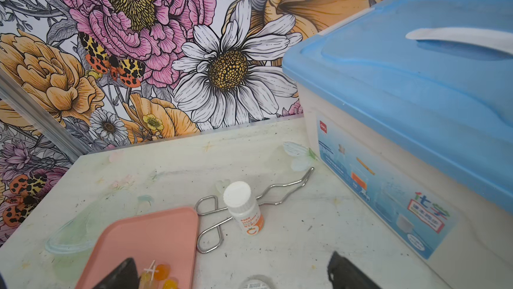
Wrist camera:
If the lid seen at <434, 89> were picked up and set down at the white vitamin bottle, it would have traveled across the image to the left.
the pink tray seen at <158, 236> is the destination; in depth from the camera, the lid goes farther
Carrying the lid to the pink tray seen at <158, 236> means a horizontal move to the left in the frame.
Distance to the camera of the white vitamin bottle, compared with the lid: farther.
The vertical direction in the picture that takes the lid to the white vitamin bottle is down.
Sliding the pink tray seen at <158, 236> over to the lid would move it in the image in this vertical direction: up.
